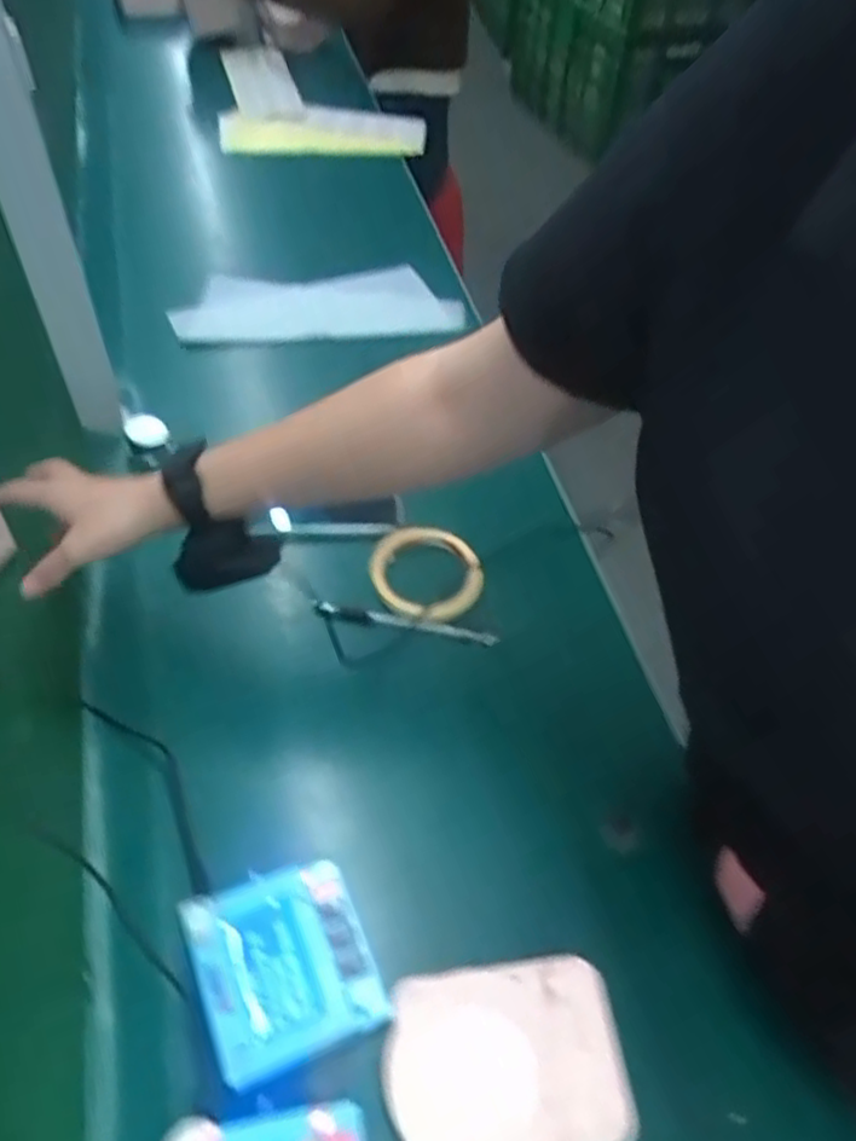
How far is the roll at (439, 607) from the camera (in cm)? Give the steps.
Opposite edges: (368, 574), (484, 574)
True size ≈ 10.1 cm
Size in pixels = 484 − 368 = 116 px
Focal length ≈ 810 px
Distance from the camera = focal length × true size ÷ size in pixels = 810 × 10.1 ÷ 116 = 70.5 cm
